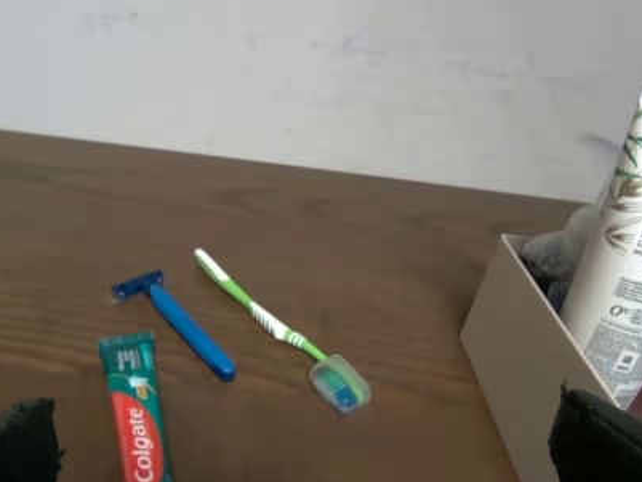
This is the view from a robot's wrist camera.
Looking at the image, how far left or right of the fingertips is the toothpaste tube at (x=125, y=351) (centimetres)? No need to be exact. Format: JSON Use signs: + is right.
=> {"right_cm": -10}
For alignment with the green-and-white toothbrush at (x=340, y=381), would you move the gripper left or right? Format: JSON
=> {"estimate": "right"}
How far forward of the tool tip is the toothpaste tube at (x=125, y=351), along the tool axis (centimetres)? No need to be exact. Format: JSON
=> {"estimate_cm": 19}
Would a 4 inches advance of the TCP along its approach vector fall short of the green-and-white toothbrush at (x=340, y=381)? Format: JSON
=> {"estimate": true}
